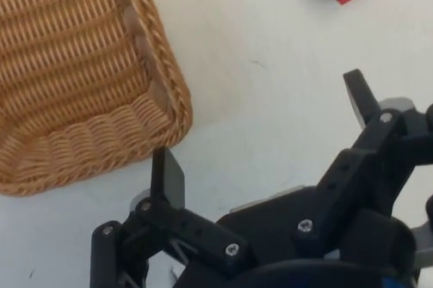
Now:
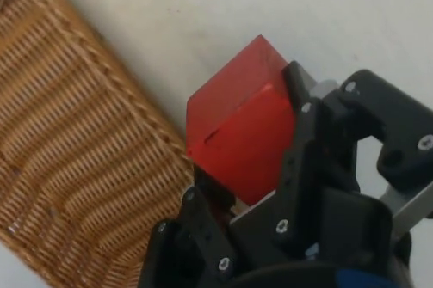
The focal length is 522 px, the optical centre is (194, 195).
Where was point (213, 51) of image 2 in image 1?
out of view
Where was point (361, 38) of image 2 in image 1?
out of view
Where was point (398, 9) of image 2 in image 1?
out of view
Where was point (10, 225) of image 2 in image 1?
out of view
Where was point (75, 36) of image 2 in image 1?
out of view
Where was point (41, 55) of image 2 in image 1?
out of view
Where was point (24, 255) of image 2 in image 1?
out of view
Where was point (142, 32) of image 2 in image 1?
out of view
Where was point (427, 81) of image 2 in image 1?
[356, 6]
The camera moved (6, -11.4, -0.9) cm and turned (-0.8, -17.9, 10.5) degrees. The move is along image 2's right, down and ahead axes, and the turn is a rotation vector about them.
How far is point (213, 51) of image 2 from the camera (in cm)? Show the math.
Same point in image 1: out of view, so can't triangulate
Depth ≈ 39.1 cm
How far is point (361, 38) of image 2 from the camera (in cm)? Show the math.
Same point in image 1: out of view, so can't triangulate
Depth ≈ 37.6 cm
